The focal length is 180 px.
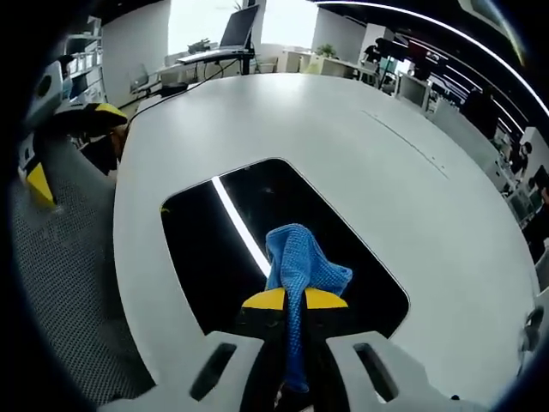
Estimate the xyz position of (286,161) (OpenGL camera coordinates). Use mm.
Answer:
(2, 58, -220)

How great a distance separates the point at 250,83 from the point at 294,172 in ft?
1.54

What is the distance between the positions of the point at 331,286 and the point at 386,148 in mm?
299

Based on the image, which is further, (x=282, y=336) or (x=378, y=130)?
(x=378, y=130)

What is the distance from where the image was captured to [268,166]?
211mm

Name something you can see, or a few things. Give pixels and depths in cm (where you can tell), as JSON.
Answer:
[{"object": "mirror", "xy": [210, 250]}, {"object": "cloth", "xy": [297, 266], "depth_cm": 10.9}]

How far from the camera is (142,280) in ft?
0.37

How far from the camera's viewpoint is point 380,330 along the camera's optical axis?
0.11m

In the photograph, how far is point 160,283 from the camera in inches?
4.57

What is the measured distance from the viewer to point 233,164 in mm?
213

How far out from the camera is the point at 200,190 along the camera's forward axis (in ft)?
0.58

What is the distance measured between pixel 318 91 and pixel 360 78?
382.3 cm

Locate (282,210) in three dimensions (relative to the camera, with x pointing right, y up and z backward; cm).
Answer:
(-0.2, -0.2, -17.3)

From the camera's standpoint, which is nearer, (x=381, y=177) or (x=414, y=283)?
(x=414, y=283)

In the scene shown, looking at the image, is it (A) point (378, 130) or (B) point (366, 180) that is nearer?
(B) point (366, 180)

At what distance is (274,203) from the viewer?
17.7cm

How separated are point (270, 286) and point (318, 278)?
0.111 feet

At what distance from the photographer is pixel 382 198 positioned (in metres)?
0.21
